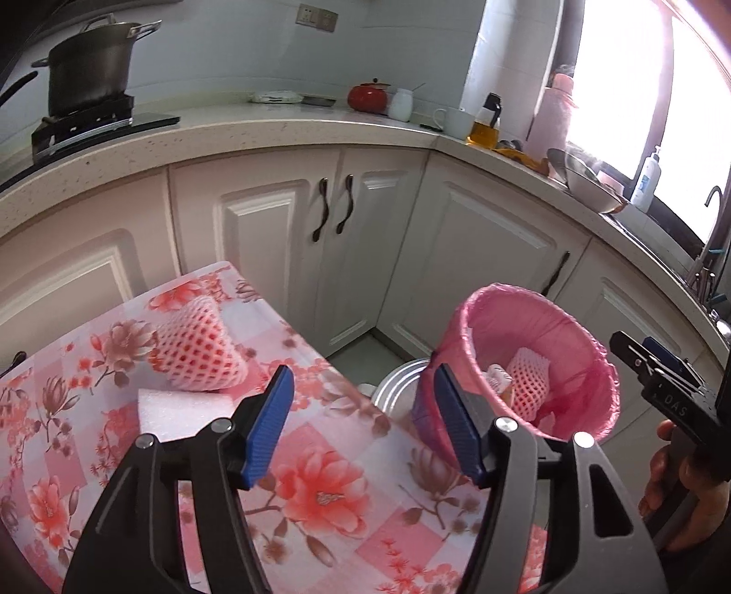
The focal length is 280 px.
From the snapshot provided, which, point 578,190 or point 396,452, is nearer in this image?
point 396,452

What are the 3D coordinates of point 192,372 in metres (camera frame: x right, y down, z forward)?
(-0.132, 0.055, 0.184)

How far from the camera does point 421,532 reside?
16.9cm

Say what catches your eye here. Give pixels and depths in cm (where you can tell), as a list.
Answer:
- metal basin [398, 379]: 45.9 cm
- floral tablecloth [320, 494]: 18.4 cm
- pink foam fruit net [199, 345]
- white foam block [183, 409]: 16.1 cm

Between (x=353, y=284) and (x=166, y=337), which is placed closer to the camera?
(x=166, y=337)

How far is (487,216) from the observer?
0.60m

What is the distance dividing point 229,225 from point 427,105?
76.8 cm

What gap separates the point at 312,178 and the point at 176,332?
1.128ft

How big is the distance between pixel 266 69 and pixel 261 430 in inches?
40.36

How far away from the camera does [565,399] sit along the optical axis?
11.98 inches

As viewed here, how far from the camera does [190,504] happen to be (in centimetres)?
14.5

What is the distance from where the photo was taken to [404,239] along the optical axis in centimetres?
79.7

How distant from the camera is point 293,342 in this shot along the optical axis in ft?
0.97

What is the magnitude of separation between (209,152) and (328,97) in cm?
88.7

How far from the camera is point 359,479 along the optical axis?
0.20 m

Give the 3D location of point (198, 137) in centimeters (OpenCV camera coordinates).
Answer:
(-18.3, -18.1, 23.3)

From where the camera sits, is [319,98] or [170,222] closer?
[170,222]

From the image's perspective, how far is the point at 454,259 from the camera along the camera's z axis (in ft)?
2.32
